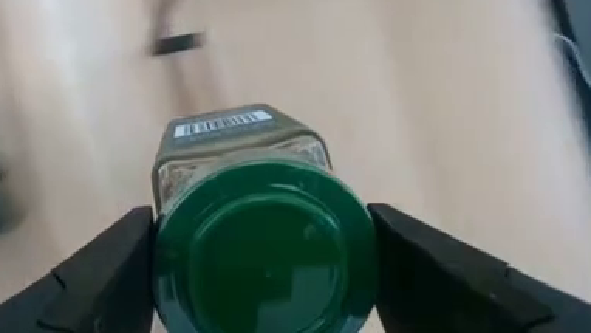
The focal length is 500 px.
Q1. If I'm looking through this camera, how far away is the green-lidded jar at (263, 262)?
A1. 9.0 cm

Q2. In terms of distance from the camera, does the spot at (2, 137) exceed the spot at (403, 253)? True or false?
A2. true

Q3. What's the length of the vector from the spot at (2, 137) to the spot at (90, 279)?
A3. 30.7 cm

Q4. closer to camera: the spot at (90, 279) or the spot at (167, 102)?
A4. the spot at (90, 279)

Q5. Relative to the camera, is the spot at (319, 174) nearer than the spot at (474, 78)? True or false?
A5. true

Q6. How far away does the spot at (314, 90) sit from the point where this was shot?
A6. 25.0 cm

